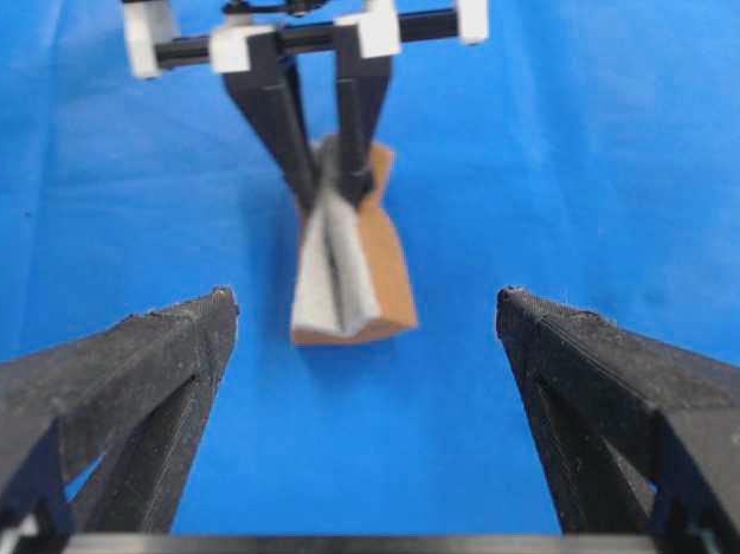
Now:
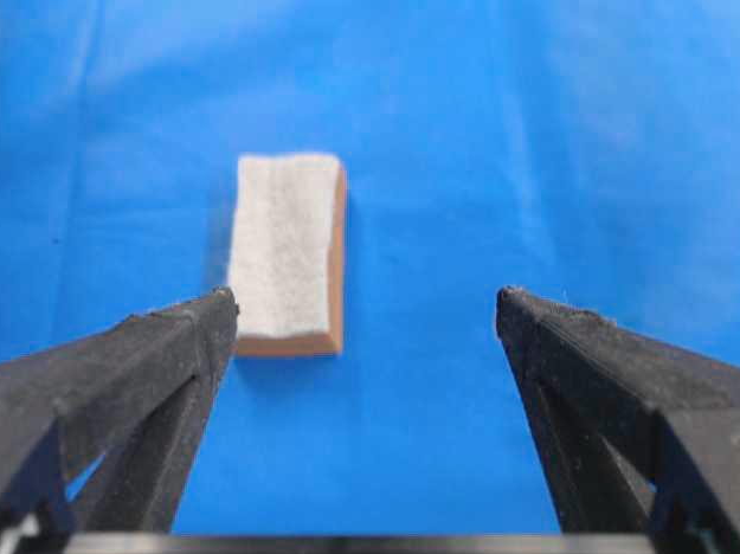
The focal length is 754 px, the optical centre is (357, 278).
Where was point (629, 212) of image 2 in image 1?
[654, 177]
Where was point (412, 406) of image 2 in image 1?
[418, 393]
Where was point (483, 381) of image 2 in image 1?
[495, 365]
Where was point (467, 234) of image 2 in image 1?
[476, 203]
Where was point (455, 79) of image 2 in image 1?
hidden
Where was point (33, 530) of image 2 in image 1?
on the gripper
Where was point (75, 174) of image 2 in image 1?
[50, 141]
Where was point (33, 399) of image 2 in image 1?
on the gripper
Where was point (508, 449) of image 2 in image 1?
[523, 439]
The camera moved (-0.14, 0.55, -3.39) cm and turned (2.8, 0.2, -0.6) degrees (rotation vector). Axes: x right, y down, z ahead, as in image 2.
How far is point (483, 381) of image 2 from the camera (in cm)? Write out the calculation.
In image 1: (495, 365)
Lens distortion: small
Without the rotation = (495, 365) rotated by (-2.8, -0.2, 0.6) degrees = (492, 404)
Shift in y = 404 - 381 = 23 px
Pixels from centre = 404 - 278 = 126 px
Depth = (focal length * move down - pixels from centre * move ahead) / shift = (754 * 0.55 - 126 * (-3.39)) / 23 = (414.7 - (-427.14)) / 23 = 841.84 / 23 = 36.6 cm
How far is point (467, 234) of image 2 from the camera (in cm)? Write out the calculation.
In image 1: (476, 203)
Lens distortion: small
Without the rotation = (476, 203) rotated by (-2.8, -0.2, 0.6) degrees = (473, 241)
Shift in y = 241 - 234 = 7 px, too small to triangulate
Estimated depth: about 41.4 cm
